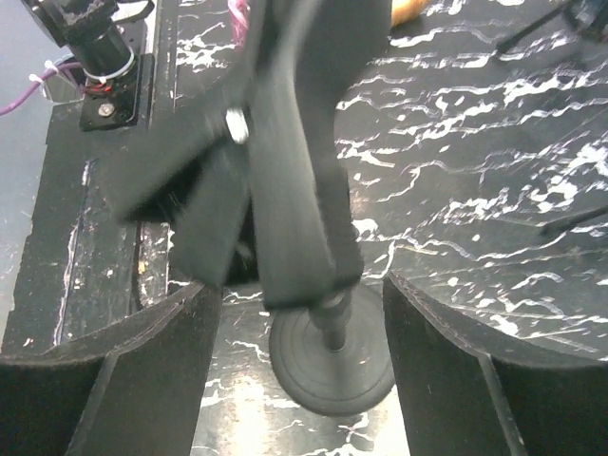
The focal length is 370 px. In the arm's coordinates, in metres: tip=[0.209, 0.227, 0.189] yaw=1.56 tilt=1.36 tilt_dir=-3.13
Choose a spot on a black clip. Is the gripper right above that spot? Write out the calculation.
Black clip: pixel (241, 163)
Where the gripper would land: (300, 281)
Gap right in the image: about 0.000 m
Gap up in the image: about -0.014 m (measured parallel to the ground, though from here the point appears above the landing spot)
Image right, in the arm's axes = (cos(yaw), sin(yaw)) = (cos(1.56), sin(1.56)) = (0.011, 1.000)
Image up, in the arm's axes = (-sin(yaw), cos(yaw)) = (-1.000, 0.011)
Move = gap right * image right + gap up * image up = 0.000 * (0.011, 1.000) + (-0.014) * (-1.000, 0.011) = (0.014, 0.000) m
Target = tip + move = (0.209, 0.227) + (0.014, 0.000) = (0.223, 0.227) m
Distance to move = sqrt(0.014^2 + 0.000^2) = 0.014 m
Lined up (within 0.02 m)? 0.014 < 0.02, so yes
